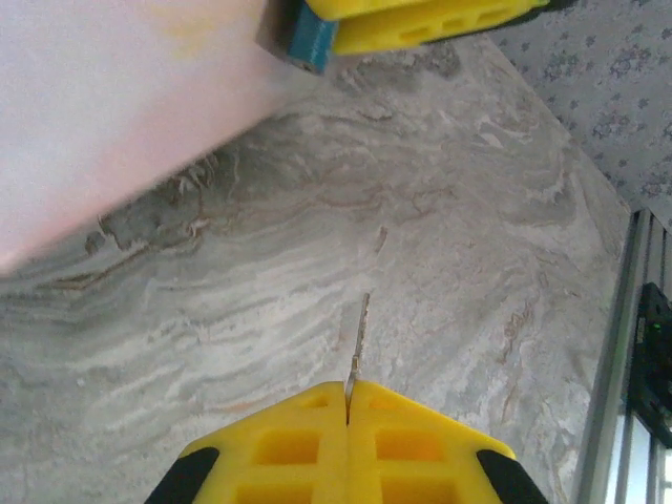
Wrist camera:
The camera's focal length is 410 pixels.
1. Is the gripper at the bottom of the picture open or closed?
The gripper is closed, with its two jaws meeting in the middle.
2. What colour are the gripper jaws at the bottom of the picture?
Bright yellow
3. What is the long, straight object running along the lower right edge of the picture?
It is a metal rail with grooves along it.
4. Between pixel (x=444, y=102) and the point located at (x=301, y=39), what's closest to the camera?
The point located at (x=301, y=39)
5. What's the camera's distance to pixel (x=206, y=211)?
0.205 m
